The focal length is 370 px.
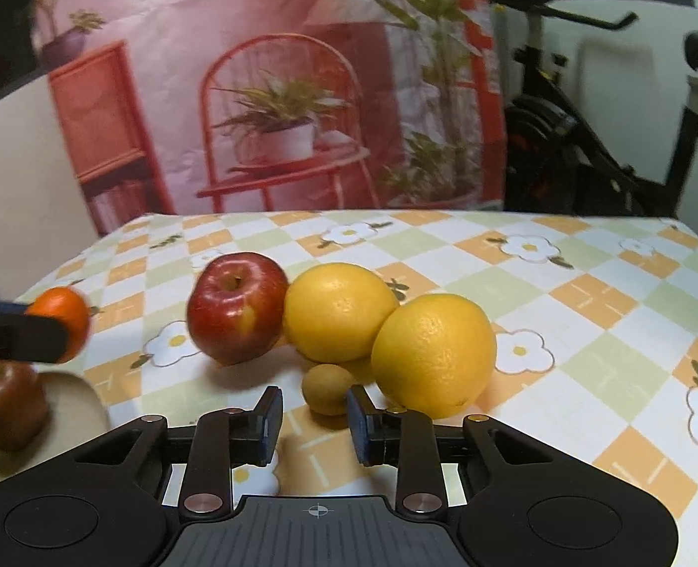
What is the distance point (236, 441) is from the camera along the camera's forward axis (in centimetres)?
9.1

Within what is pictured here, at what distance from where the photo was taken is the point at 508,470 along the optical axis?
62 mm

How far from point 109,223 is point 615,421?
37.40 inches

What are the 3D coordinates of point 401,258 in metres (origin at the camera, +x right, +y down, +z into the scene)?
(0.045, -0.022, 0.313)

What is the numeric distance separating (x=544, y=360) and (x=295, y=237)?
279 mm

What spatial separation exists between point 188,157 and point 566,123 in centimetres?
105.1

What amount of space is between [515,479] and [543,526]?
0.57 inches

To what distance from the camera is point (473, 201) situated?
3.759 ft

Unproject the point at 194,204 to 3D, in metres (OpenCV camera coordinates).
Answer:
(-0.366, -0.195, 0.827)

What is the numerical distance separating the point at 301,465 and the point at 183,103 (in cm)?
82.5

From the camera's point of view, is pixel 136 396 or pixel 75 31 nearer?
pixel 136 396

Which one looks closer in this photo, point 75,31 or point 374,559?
point 374,559

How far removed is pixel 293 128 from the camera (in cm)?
84.6

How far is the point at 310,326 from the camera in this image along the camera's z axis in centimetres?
18.5

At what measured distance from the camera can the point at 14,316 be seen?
0.293 ft

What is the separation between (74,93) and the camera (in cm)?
58.3

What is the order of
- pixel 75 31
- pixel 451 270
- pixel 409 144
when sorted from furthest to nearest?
pixel 409 144 > pixel 75 31 > pixel 451 270

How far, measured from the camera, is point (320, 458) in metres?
0.15

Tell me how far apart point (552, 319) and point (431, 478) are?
0.19m

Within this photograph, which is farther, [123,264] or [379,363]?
[123,264]

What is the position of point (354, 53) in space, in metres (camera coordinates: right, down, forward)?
(0.028, -0.584, 0.816)

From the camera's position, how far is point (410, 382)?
0.14 metres

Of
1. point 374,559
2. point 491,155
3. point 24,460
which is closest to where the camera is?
point 374,559
